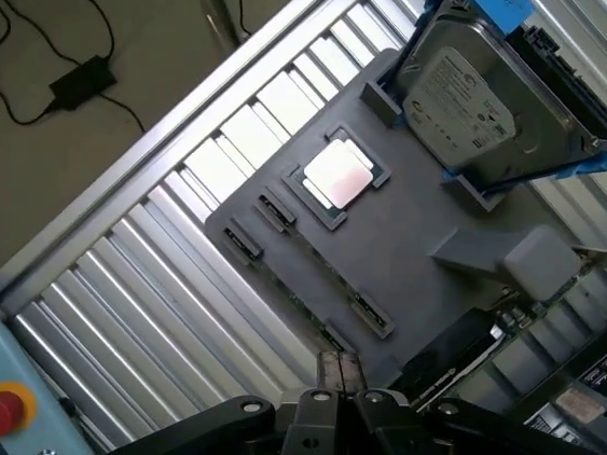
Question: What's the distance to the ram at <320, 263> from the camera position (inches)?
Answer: Approximately 13.2 in.

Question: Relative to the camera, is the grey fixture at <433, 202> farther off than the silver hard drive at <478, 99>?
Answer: yes

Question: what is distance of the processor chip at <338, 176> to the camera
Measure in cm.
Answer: I'd estimate 32.2 cm.

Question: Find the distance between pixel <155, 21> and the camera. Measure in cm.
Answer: Close to 120.2 cm.

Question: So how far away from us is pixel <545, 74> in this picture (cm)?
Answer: Somewhere near 18.8 cm.

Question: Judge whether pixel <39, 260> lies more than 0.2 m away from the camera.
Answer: yes

